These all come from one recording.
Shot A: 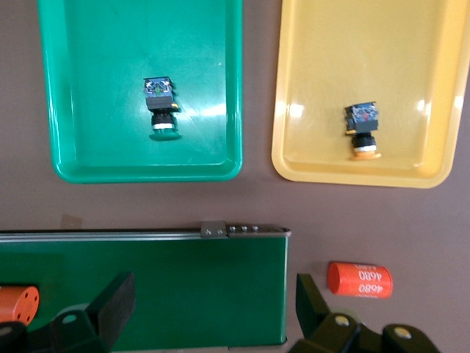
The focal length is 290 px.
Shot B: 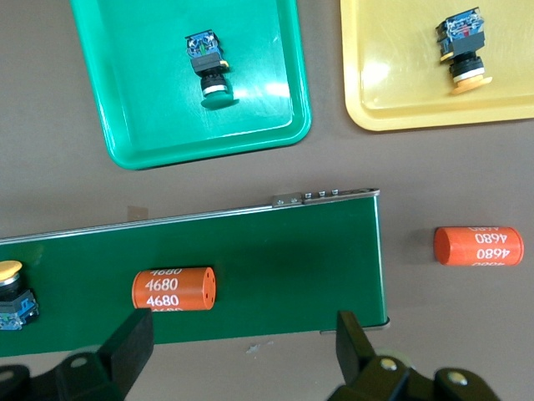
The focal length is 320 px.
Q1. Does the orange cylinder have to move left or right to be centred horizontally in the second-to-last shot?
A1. left

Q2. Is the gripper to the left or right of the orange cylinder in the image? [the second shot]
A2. right

